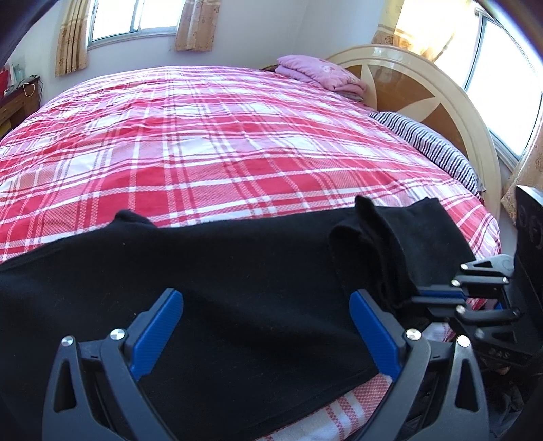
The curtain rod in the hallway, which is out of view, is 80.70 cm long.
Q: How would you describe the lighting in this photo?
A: Bright daylight from the windows
Q: Please report the distance between the lens and pixel <392, 340>. Measure in mm. Digits only.
A: 62
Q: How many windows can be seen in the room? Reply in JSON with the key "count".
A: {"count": 2}
Q: What depth would a depth sensor at the camera report for pixel <225, 224> (mm)? Digits only.
A: 148
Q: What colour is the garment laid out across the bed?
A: The garment is black.
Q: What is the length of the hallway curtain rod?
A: The hallway curtain rod is 80.70 cm long.
Q: Depth of the red plaid bed seen at <203, 153> from the viewer (mm)? Digits only.
A: 238
Q: In terms of depth, which comes first from the camera: the folded pink blanket seen at <319, 71> or the striped pillow seen at <427, 149>?
A: striped pillow
